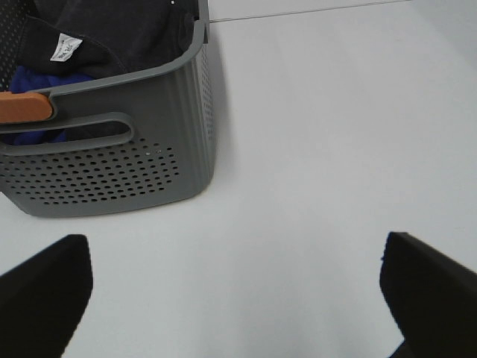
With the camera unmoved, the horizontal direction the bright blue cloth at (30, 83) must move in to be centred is right.
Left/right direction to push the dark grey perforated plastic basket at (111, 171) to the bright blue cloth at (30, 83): left.
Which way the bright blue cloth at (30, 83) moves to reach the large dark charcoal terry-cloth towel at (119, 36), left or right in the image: right.
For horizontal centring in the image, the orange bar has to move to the right.
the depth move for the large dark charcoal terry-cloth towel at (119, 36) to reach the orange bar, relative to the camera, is closer
